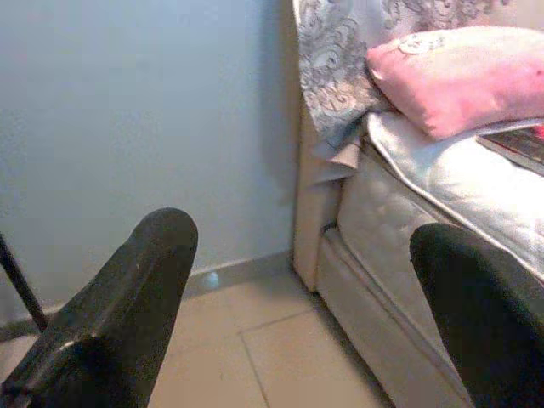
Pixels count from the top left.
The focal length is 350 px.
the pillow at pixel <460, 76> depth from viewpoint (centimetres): 58.9
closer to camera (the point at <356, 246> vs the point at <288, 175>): point at <356, 246>
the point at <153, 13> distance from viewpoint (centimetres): 66.8
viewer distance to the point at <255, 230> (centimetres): 102.6
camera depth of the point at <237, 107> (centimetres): 82.3
